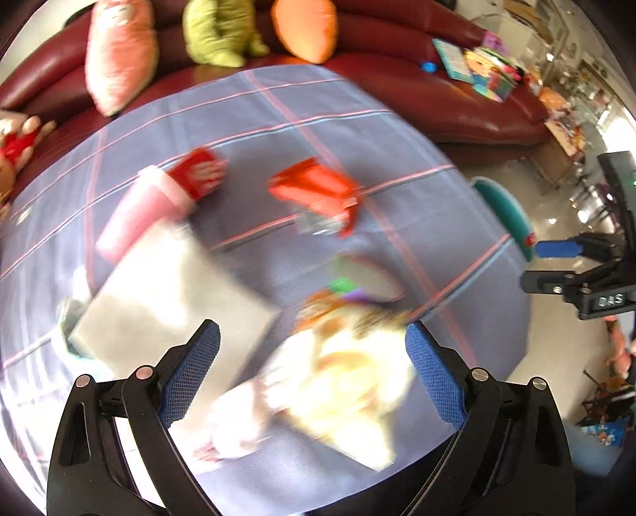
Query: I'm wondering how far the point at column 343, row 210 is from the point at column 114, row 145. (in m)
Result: Just about 0.415m.
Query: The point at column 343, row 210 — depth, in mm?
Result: About 227mm from the camera.
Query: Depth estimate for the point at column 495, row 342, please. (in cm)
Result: Depth: 21.8cm.
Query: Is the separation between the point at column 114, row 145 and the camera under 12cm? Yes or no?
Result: no
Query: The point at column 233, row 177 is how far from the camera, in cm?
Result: Approximately 27.4cm.
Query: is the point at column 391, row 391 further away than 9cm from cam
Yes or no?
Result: yes
